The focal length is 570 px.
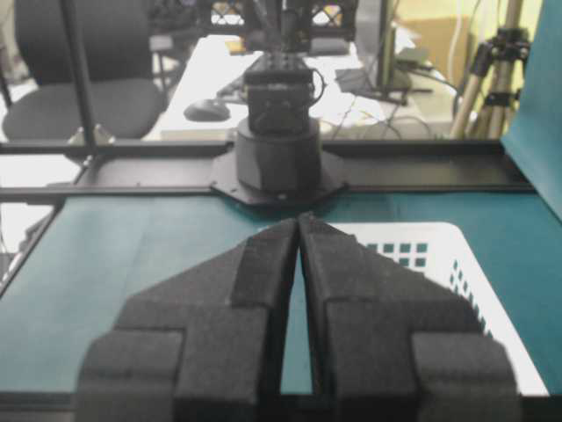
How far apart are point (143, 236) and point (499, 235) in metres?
0.44

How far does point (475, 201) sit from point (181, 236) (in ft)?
1.31

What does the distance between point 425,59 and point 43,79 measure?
3.876 ft

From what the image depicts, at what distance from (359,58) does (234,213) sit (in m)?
0.85

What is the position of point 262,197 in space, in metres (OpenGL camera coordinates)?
(-0.020, 0.028, -0.755)

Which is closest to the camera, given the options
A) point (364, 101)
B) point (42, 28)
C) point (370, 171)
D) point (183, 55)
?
point (370, 171)

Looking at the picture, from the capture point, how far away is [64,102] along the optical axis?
5.594 feet

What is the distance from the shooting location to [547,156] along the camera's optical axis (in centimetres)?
77.0

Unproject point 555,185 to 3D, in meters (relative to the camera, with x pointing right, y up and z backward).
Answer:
(0.365, 0.043, -0.749)

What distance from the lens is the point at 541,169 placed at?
782mm

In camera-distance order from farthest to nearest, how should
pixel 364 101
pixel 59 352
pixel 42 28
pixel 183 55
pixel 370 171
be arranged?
1. pixel 183 55
2. pixel 42 28
3. pixel 364 101
4. pixel 370 171
5. pixel 59 352

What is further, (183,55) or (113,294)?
(183,55)

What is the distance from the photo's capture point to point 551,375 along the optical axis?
0.51m

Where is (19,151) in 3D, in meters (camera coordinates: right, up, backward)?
(-0.419, 0.109, -0.926)

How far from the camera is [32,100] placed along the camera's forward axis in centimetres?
172.3

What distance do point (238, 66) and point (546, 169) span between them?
0.86m

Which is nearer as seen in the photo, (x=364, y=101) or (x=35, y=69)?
(x=364, y=101)

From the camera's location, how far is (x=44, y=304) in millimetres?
590

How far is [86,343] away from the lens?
0.54 metres

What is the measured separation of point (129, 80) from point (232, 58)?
0.52 meters

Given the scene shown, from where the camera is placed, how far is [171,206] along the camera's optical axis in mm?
770

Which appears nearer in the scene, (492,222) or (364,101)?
(492,222)

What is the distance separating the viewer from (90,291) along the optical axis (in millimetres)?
610
